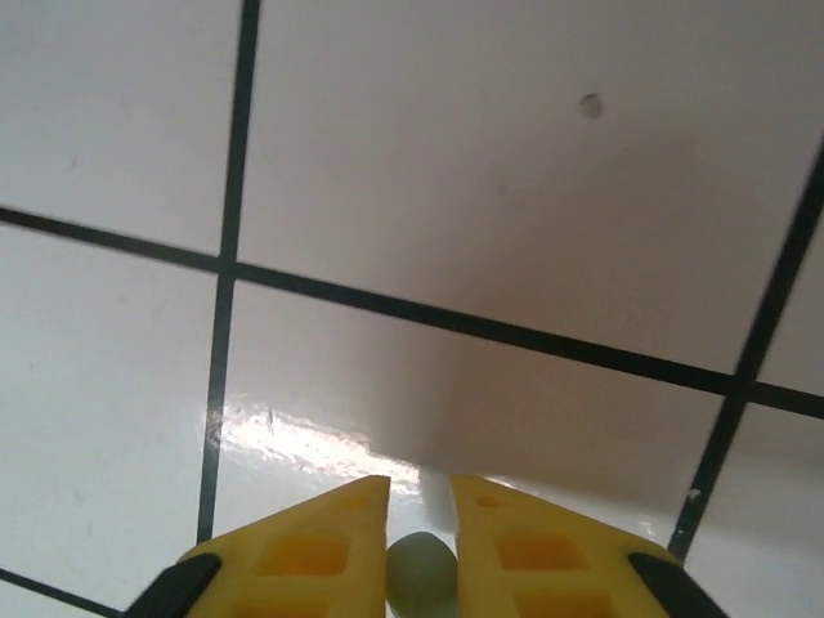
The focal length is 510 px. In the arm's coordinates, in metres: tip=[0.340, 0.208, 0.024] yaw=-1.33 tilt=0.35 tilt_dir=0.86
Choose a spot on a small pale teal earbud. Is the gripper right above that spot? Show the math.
Small pale teal earbud: pixel (420, 576)
Going straight down, the gripper lands at: (434, 470)
Offset right in the picture ≈ 0.001 m
Offset up in the picture ≈ -0.010 m
Picture right, in the arm's axes = (cos(yaw), sin(yaw)) = (cos(-1.33), sin(-1.33)) = (0.238, -0.971)
Picture up, in the arm's axes = (-sin(yaw), cos(yaw)) = (0.971, 0.238)
Move = offset right × picture right + offset up × picture up = 0.001 × (0.238, -0.971) + (-0.010) × (0.971, 0.238) = (-0.009, -0.003) m
Target = tip + move = (0.340, 0.208) + (-0.009, -0.003) = (0.331, 0.205) m
Length of the move = √((-0.009)² + (-0.003)²) = 0.009 m
Lined up (within 0.02 m)? 0.009 < 0.02, so yes
